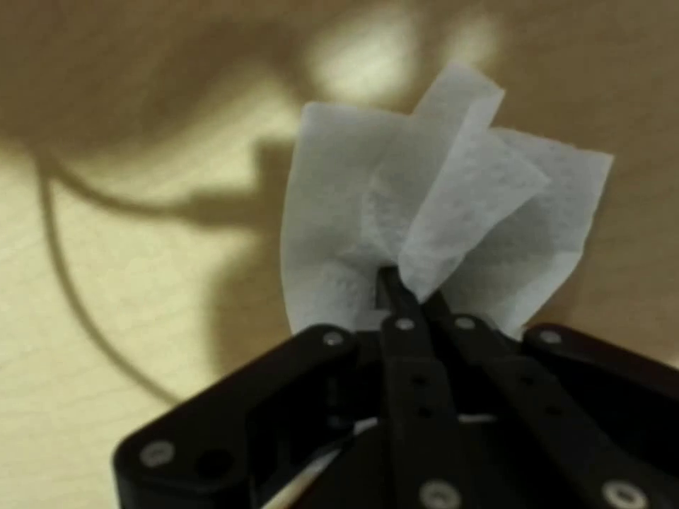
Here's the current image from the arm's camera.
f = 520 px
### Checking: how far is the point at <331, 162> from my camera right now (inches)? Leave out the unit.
6.5

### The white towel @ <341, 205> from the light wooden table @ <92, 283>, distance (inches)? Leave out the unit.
4.1

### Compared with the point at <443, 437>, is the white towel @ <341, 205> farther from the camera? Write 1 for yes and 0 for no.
1

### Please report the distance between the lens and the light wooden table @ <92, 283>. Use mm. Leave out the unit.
197

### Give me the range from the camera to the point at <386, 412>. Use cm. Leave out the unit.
9.0

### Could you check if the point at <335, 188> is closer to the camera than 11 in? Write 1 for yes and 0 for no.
1

